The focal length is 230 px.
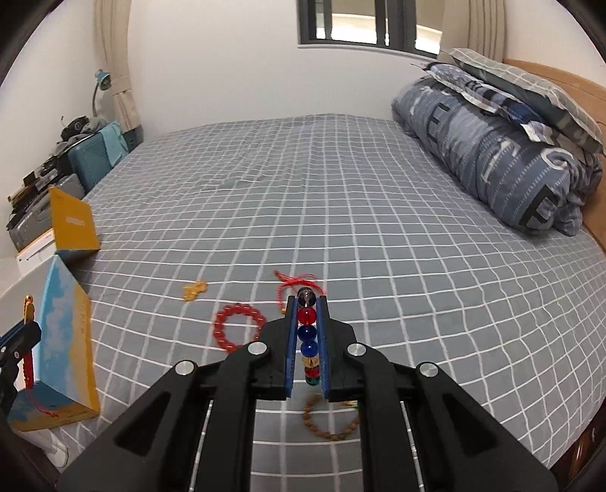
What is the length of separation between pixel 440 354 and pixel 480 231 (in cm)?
33.0

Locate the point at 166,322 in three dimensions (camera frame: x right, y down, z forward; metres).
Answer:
(-0.200, 0.106, 0.271)

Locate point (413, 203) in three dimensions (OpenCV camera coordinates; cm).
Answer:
(25.2, -10.6, 51.8)

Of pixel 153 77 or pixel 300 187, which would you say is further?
pixel 153 77

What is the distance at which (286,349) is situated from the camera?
76mm

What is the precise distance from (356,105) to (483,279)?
1005 millimetres

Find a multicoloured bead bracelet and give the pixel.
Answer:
[307,333]

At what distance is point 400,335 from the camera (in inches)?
10.23

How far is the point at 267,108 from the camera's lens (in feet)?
3.27

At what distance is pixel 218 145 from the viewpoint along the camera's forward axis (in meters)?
0.86

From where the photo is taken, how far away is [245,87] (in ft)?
3.01

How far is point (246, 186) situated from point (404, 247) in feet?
1.42

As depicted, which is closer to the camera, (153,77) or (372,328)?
(372,328)

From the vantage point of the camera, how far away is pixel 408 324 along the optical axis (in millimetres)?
270

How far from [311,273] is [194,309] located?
179 mm

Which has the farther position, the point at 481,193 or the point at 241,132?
the point at 241,132

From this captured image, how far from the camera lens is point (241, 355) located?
0.225 ft

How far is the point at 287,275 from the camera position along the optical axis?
1.114 feet
